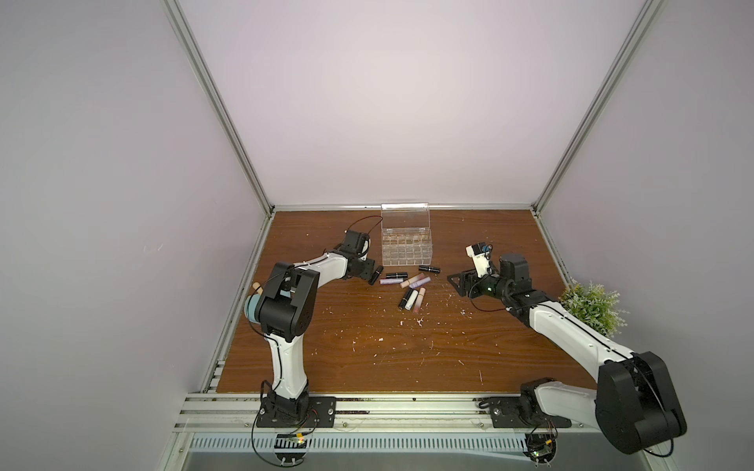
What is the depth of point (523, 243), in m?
1.135
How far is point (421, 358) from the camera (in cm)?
83.7
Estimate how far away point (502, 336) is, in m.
0.879
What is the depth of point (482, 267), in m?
0.774
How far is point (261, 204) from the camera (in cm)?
122.7
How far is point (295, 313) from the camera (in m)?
0.531
